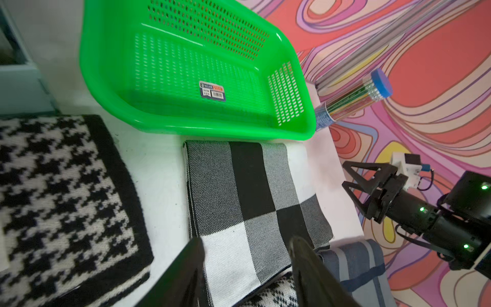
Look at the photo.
Please estimate how far the small houndstooth scarf at [61, 190] lies ahead of the gripper tips along its pointing axis. (Unit: metres) Leave out the unit.
Answer: 0.066
Identify whether the small houndstooth scarf at [61, 190] is left or right of the gripper in the image.
Answer: left
